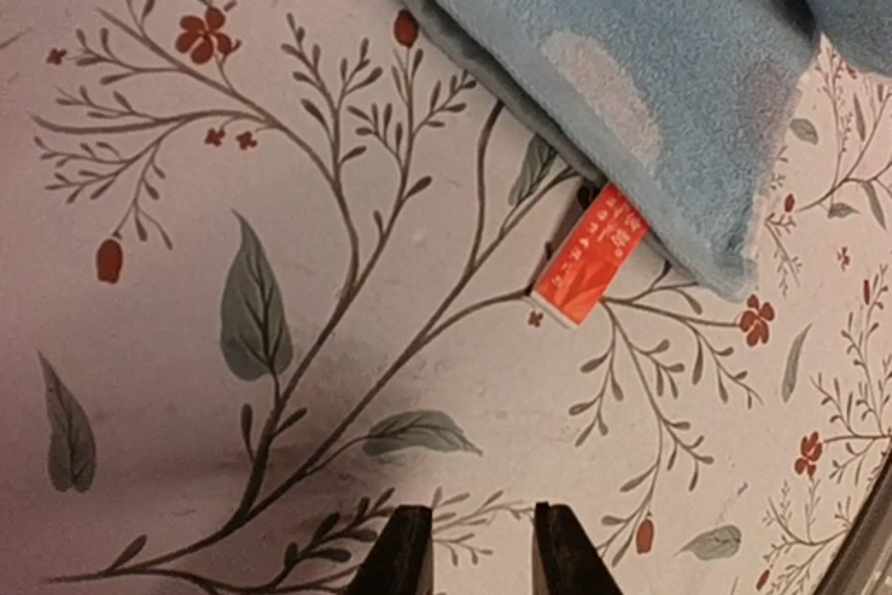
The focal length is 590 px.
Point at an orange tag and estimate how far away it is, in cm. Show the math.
Position in the image: (592, 255)
Opposite edges: (552, 312), (630, 202)
Span in the image = sqrt((630 - 552)^2 + (312 - 202)^2) = 135 px
Actual span: about 3.4 cm
Depth = focal length * actual span / span in the image = 590 * 3.4 / 135 = 14.9 cm
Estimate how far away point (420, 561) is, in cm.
8.1
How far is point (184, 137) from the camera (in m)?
0.106
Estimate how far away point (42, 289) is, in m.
0.089
